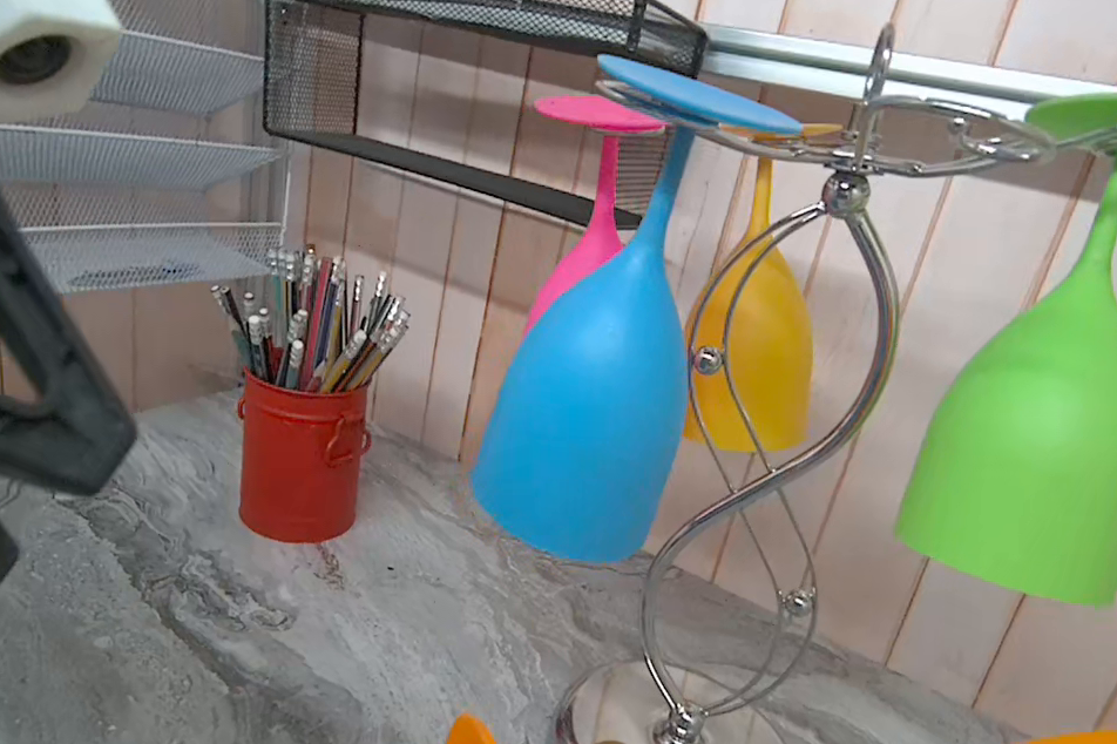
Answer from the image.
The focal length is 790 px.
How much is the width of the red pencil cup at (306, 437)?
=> Looks like 8.5 cm.
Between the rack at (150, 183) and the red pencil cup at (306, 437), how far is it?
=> The distance is about 26.3 cm.
